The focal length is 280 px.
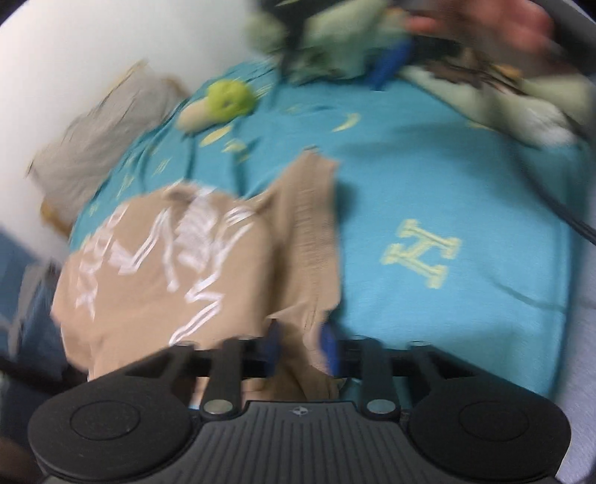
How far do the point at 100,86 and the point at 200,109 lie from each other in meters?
0.89

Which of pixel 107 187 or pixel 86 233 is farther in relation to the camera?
pixel 107 187

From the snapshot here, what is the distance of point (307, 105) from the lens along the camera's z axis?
0.43 m

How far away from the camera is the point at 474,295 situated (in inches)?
5.73

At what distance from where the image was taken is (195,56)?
1.10 metres

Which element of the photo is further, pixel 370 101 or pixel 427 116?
pixel 370 101

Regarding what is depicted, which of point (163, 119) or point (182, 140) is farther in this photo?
point (163, 119)

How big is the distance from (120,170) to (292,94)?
0.66 meters

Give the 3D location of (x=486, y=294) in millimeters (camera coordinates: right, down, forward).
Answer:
(113, 21, 142)

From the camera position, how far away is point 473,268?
15.6 cm

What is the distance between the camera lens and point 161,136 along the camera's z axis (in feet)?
2.52

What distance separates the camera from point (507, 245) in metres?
0.15

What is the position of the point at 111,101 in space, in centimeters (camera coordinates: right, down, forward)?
(-78.3, -65.5, 80.9)

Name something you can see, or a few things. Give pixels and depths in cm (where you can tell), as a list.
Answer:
- teal bed sheet (427, 194): 20.7 cm
- tan garment (193, 268)

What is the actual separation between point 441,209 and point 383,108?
0.21 meters

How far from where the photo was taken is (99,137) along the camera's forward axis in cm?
77.8

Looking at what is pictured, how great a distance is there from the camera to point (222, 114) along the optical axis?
536 mm

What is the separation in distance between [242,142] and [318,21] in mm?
241
